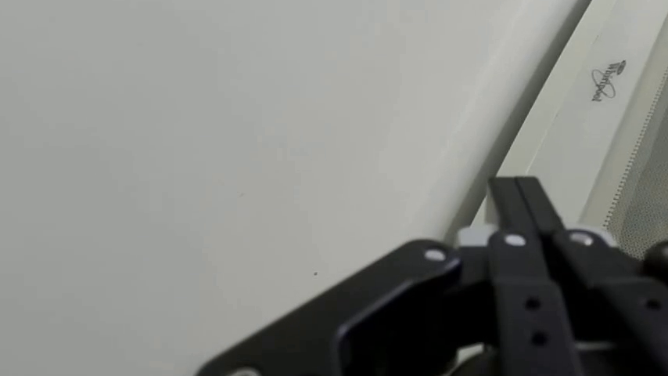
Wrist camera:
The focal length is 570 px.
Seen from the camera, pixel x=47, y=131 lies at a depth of 172 millimetres.
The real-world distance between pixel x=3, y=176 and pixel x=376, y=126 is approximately 156 millimetres.
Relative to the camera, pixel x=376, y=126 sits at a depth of 275 millimetres.
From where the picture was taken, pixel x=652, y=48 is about 359 millimetres away.
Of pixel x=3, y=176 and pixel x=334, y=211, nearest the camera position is pixel x=3, y=176.
